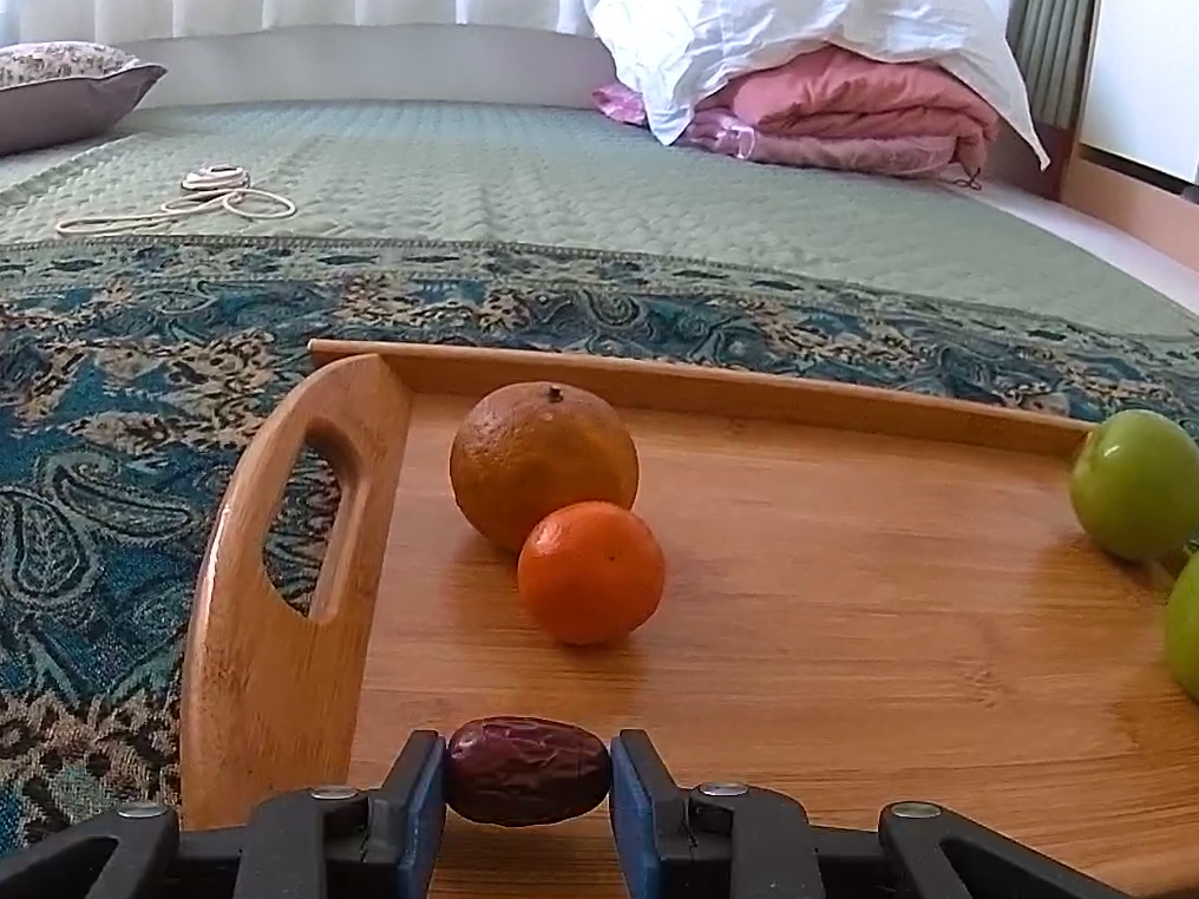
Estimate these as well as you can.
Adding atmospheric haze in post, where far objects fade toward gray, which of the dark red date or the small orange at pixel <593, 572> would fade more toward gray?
the small orange
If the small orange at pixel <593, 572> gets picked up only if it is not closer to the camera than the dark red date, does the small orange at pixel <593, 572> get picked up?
yes
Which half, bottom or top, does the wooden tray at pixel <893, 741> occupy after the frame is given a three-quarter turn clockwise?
top
